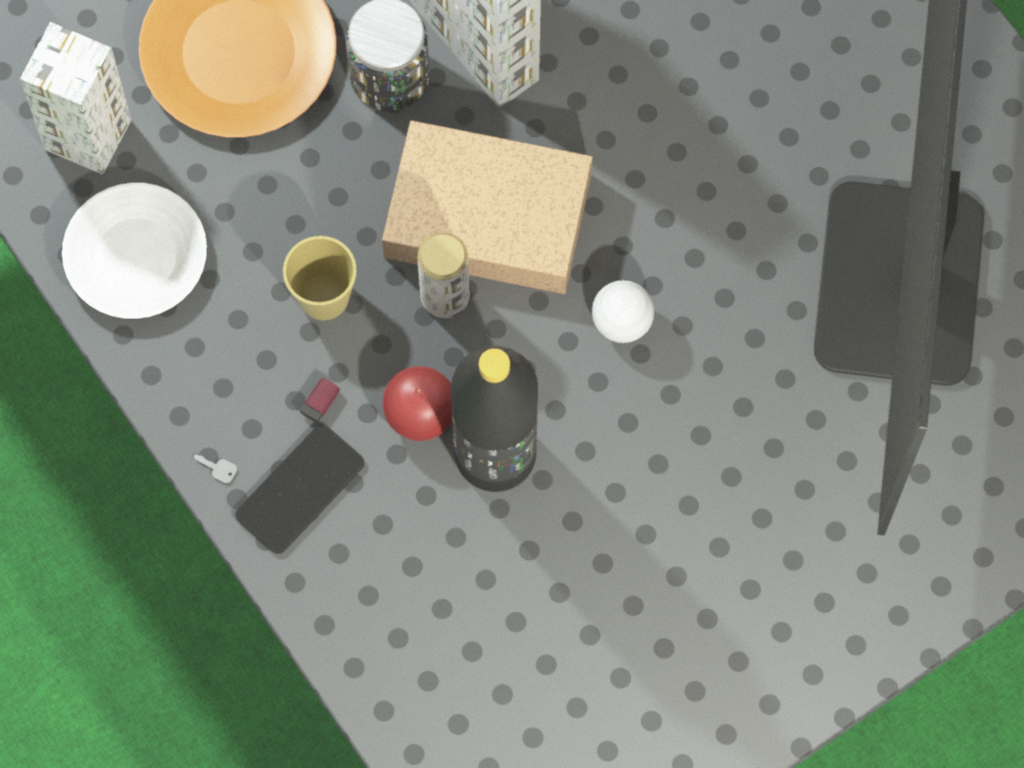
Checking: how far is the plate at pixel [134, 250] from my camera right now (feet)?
12.4 feet

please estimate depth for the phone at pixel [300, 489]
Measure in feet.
12.1 feet

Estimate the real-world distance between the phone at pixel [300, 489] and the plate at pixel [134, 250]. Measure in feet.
1.1 feet

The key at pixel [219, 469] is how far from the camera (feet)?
12.1 feet

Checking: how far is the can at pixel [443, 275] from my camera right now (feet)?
11.9 feet

